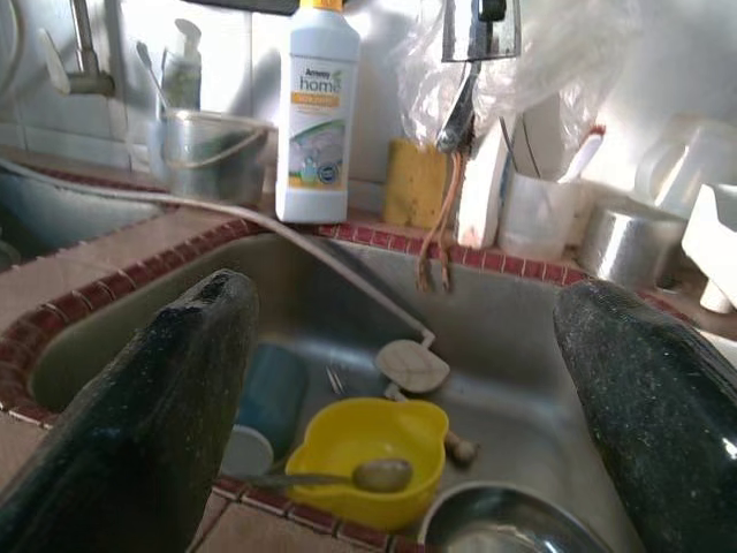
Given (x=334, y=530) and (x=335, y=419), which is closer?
(x=334, y=530)

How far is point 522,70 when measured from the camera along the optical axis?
1.148 feet

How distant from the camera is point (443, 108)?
0.432 m

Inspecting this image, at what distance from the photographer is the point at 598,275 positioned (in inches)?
17.73

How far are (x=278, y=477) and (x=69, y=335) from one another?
0.167m

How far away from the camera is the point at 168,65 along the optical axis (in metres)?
0.501

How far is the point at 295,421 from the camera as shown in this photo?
15.15 inches

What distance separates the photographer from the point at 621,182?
48.1cm

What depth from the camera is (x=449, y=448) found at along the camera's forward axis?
43.6cm

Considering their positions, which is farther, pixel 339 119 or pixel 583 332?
pixel 339 119

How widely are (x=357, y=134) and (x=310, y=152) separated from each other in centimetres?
9.7

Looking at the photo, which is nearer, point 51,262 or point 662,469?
point 662,469

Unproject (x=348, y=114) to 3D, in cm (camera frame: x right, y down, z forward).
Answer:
(-2.3, -15.5, 46.7)

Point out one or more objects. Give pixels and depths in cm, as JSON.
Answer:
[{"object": "steel bowl", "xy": [506, 523], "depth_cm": 35.7}, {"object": "spoon", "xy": [385, 475], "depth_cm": 36.1}]

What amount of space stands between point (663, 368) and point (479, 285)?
414 mm

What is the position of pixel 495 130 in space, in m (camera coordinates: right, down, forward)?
(0.117, -0.130, 0.437)

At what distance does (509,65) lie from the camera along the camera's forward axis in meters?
0.344

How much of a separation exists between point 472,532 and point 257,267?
31.8 centimetres
